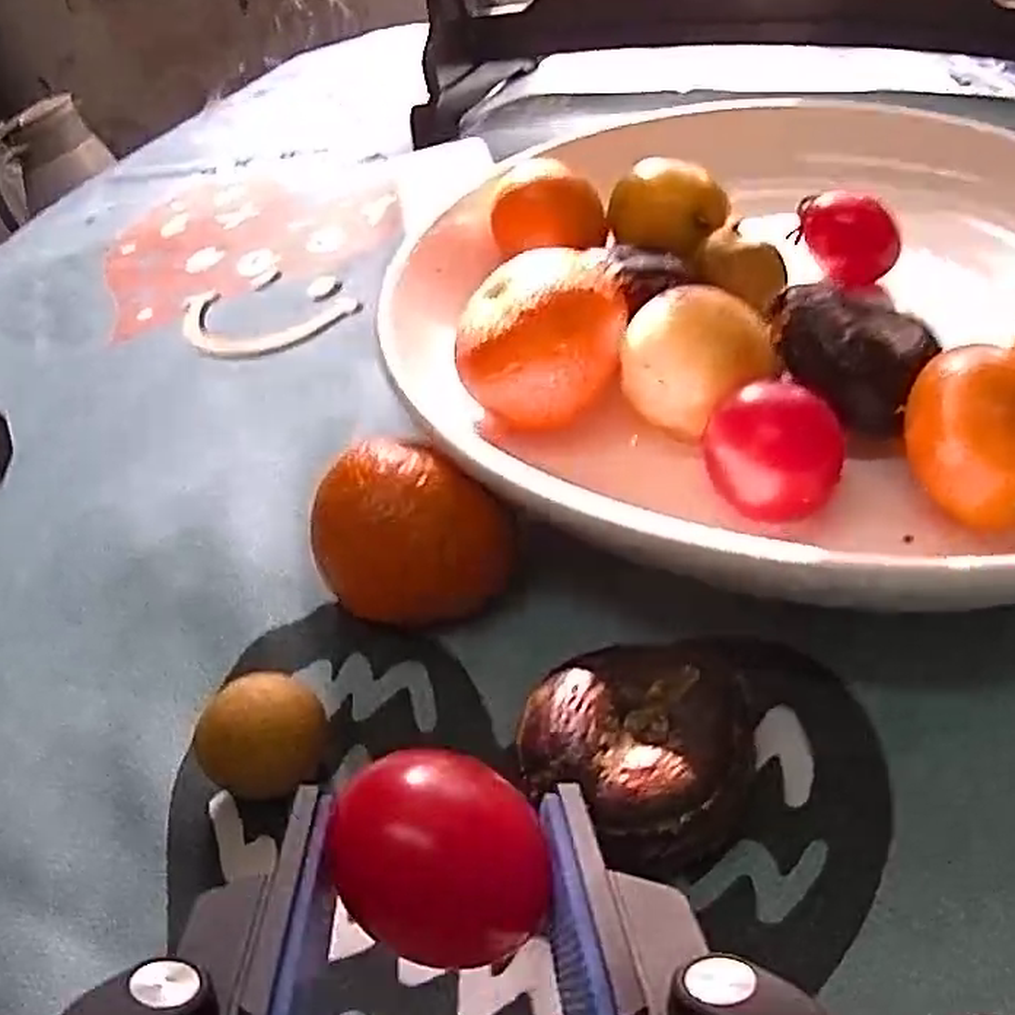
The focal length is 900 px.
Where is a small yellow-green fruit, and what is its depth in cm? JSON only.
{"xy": [258, 731], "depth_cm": 17.3}
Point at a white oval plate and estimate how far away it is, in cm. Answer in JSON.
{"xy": [966, 569], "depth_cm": 12.9}
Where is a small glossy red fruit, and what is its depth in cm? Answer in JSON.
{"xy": [441, 853], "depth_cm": 10.8}
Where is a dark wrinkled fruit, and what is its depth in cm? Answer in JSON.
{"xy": [638, 751], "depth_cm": 14.6}
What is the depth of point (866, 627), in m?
0.170
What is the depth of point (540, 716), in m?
0.155
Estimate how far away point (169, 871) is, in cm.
17.6
